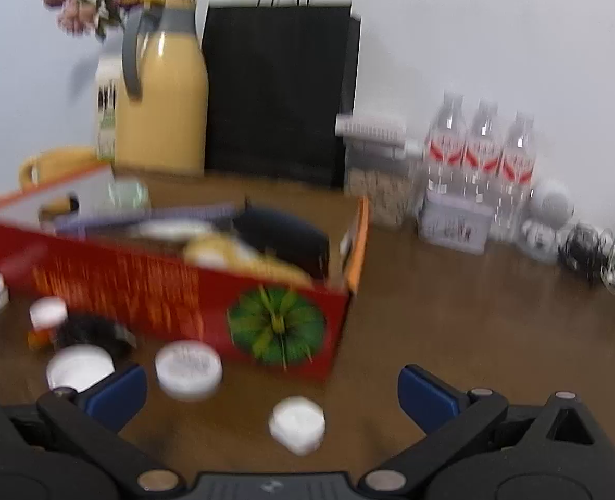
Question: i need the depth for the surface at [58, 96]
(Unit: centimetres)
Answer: I'd say 79.9 cm.

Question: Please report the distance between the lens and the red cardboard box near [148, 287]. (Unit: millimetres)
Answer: The red cardboard box near [148, 287] sits about 228 mm away.

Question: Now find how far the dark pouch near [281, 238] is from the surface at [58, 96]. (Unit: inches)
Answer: 36.0 in

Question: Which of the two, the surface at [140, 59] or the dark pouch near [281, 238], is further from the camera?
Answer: I think the surface at [140, 59].

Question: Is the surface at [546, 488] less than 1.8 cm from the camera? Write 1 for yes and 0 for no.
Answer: 0

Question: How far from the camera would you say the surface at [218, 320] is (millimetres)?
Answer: Roughly 228 mm.

